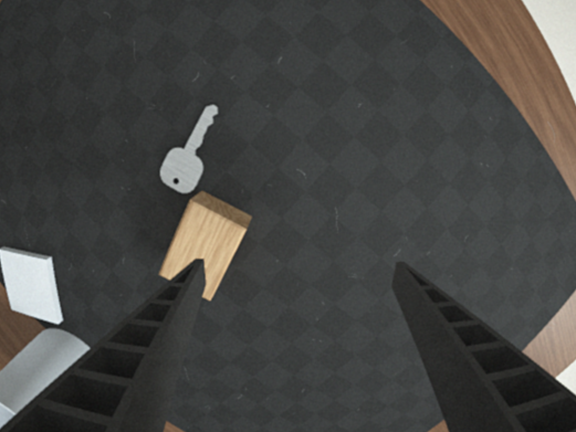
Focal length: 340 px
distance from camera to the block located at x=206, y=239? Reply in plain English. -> The block located at x=206, y=239 sits about 18.0 cm away.
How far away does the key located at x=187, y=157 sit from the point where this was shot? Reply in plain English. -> The key located at x=187, y=157 sits about 19.4 cm away.
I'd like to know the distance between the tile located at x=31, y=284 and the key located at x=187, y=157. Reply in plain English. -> They're about 17.4 cm apart.
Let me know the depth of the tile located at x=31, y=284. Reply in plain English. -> Somewhere near 21.6 cm.
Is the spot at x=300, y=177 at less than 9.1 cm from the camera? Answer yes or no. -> No.
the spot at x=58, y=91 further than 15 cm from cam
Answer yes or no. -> Yes.
